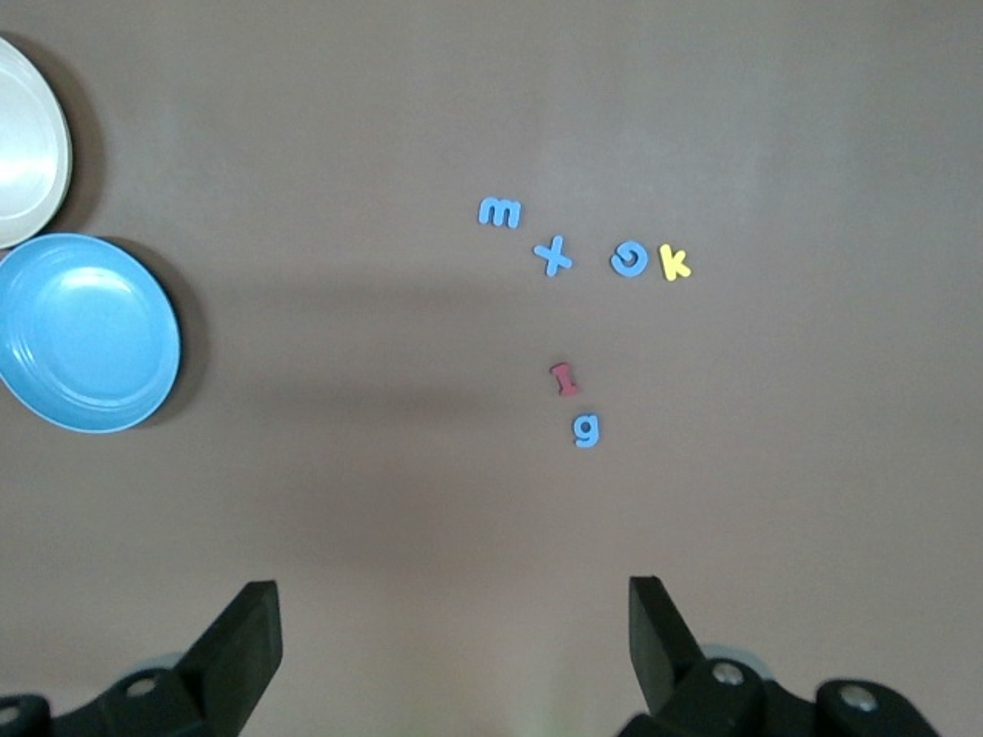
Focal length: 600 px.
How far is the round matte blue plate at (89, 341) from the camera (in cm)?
60.9
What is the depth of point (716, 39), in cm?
50.8
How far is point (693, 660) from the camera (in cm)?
11.3
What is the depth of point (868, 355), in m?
0.560
